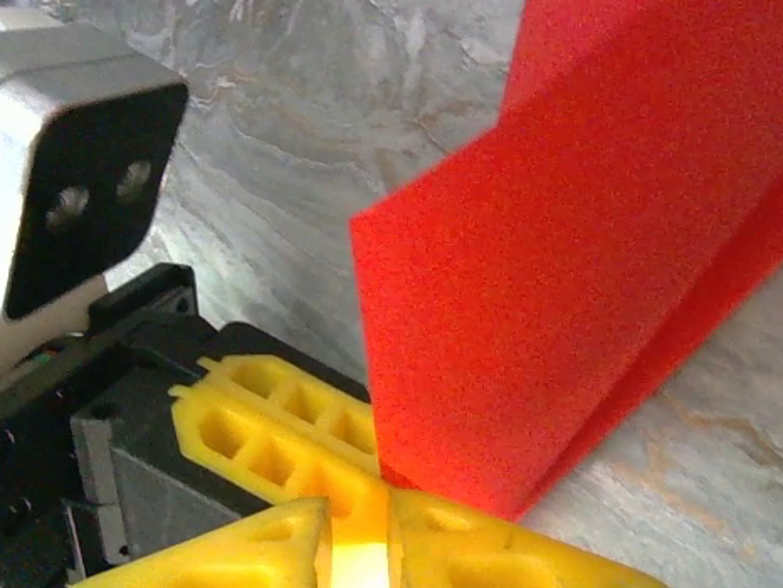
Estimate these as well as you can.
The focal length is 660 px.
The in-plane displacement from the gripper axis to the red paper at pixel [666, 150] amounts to 4.6 cm to the right and 4.7 cm up.
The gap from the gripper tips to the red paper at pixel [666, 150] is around 7.1 cm.
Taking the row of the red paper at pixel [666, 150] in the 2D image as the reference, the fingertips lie below it.
